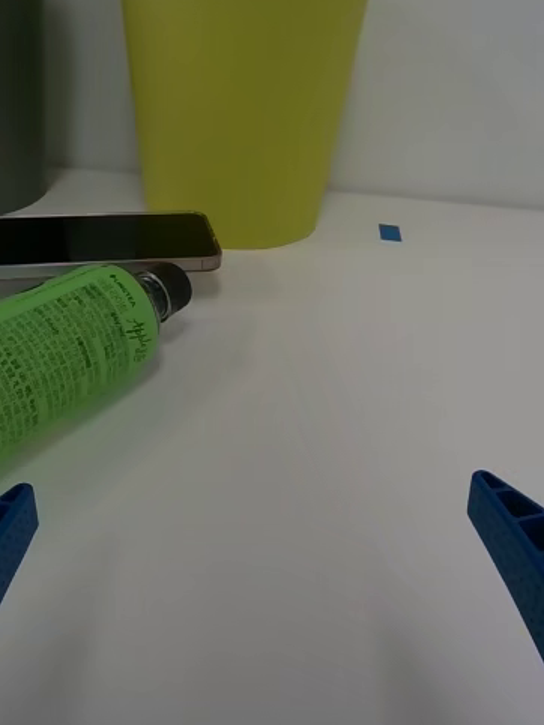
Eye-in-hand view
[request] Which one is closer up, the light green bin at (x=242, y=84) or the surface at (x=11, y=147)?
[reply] light green bin at (x=242, y=84)
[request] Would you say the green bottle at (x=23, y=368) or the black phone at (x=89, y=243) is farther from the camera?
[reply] black phone
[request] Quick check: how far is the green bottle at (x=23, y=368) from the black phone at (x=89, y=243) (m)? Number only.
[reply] 0.156
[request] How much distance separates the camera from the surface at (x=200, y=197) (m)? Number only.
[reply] 0.458
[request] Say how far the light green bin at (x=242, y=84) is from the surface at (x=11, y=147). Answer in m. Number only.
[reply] 0.219
